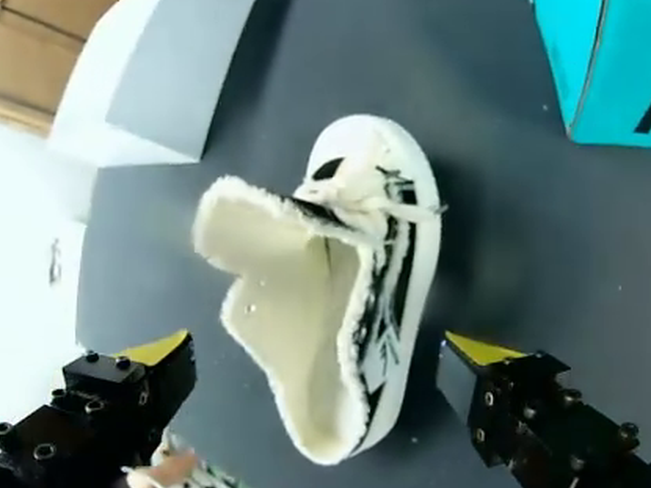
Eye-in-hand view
what is distance of the spot at pixel column 333, row 264 to the camera
Use mm.
About 224 millimetres from the camera.
what is distance of the spot at pixel column 134, row 300 to the camera
Use mm.
About 437 millimetres from the camera.
what is distance of the spot at pixel column 109, row 127 to the camera
Use mm.
About 287 millimetres from the camera.
what is distance of the spot at pixel column 314, row 432 to the camera
Use mm.
About 218 millimetres from the camera.
what is distance of the spot at pixel column 485, row 61 to the camera
Use mm.
About 227 millimetres from the camera.
what is distance of the spot at pixel column 270, row 168 to the camera
Use mm.
About 327 millimetres from the camera.
How far is the spot at pixel column 109, row 127 away from the spot at pixel column 314, row 432? Use mm.
About 352 millimetres apart.
